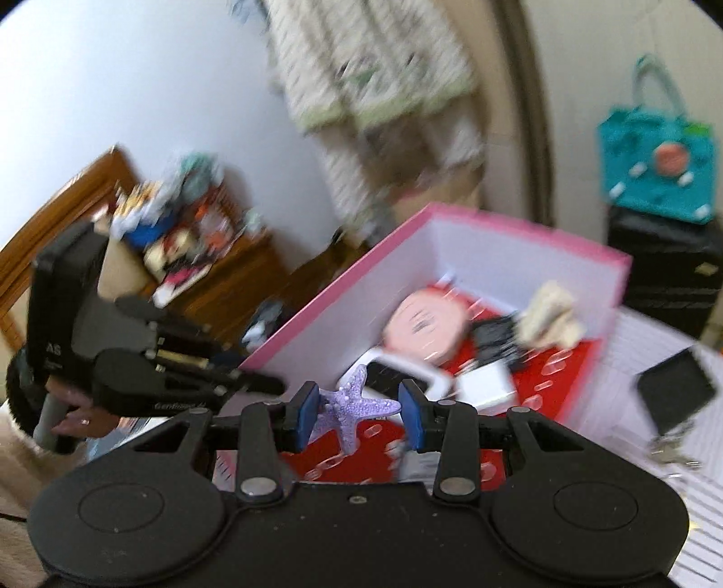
> Checking: how far is point (251,429) from the purple starfish at pixel (350,407)?
Somewhere around 6.9 centimeters.
> camera distance: the purple starfish at pixel (350,407) less than point (222,305)?
Yes.
> what's the real distance point (196,86) to point (509,212)
134.2 centimeters or so.
> Guess how far point (574,85) is from the lens.
Point (574,85) sits about 57.9 centimeters away.
> What distance is point (124,200) from the camera at?
Its depth is about 97.4 centimeters.
> I'd like the distance from the camera to point (251,429).
The camera is 7.9 centimeters from point (251,429).
> Are the camera and point (196,86) separated by more than 150 centimeters?
No.
> what's the real distance point (124,200) to point (176,192)
Roughly 21.3 centimeters in a straight line.
